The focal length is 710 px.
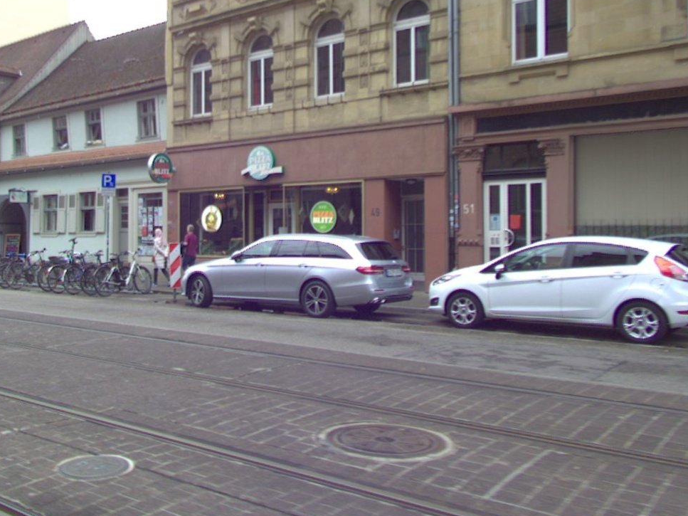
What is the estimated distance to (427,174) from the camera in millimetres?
17151

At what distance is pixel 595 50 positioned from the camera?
15468mm

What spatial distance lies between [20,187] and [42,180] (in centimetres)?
144

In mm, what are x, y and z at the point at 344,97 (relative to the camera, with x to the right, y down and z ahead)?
(-4, -3999, 18407)

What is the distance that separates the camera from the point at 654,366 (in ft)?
28.3

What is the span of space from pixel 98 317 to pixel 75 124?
15.0 meters

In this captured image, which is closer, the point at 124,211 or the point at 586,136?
the point at 586,136

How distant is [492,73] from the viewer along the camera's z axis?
16.5 m

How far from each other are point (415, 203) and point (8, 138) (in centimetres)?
1808

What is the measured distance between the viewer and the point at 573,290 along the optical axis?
11081mm

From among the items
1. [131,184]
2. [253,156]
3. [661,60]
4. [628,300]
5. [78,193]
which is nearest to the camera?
[628,300]

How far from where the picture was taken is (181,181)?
21.2 m

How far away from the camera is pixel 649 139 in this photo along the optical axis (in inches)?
595

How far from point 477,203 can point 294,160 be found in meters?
5.04

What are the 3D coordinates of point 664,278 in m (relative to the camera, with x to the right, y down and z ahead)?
(4.22, 0.25, 10.55)

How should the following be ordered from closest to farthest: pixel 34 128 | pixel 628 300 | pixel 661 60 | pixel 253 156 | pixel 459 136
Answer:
pixel 628 300 < pixel 661 60 < pixel 459 136 < pixel 253 156 < pixel 34 128

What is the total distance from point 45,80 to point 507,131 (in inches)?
874

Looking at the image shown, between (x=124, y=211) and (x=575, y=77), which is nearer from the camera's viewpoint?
(x=575, y=77)

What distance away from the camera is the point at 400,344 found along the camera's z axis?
9.97m

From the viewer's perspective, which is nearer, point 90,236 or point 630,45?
point 630,45

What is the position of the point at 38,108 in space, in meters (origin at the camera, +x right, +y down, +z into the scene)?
(-12.07, -5.75, 26.37)

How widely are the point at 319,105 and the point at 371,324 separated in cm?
836

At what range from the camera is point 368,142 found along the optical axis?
17.8m
